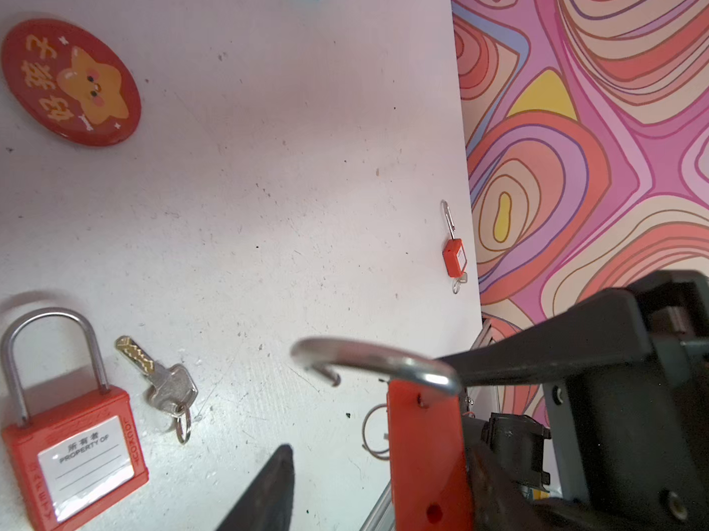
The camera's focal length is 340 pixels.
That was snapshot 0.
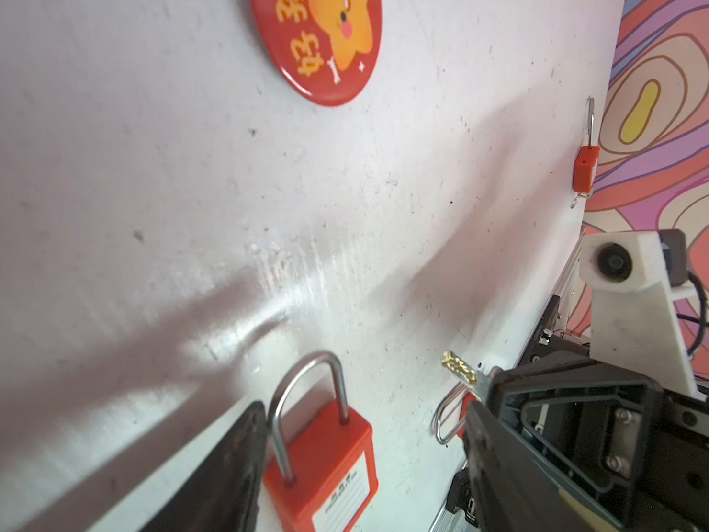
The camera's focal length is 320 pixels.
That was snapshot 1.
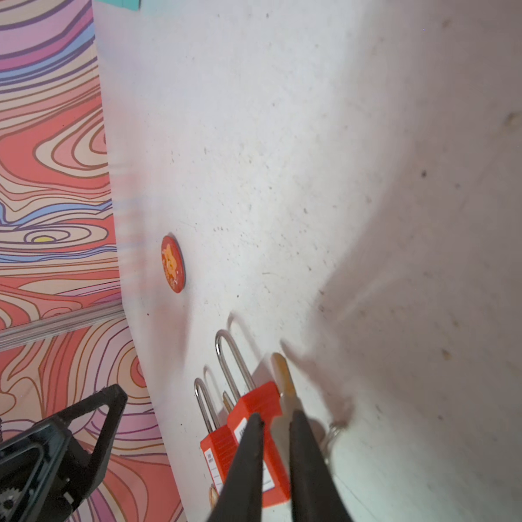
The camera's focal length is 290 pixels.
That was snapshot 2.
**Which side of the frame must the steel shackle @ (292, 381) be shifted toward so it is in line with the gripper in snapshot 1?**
right

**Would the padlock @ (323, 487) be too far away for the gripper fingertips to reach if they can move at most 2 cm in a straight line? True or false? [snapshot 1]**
true

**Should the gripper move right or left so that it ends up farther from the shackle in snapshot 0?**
right

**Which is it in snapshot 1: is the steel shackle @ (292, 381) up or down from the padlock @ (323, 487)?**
up

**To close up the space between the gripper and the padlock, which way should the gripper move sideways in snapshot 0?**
left

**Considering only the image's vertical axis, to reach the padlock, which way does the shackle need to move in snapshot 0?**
down

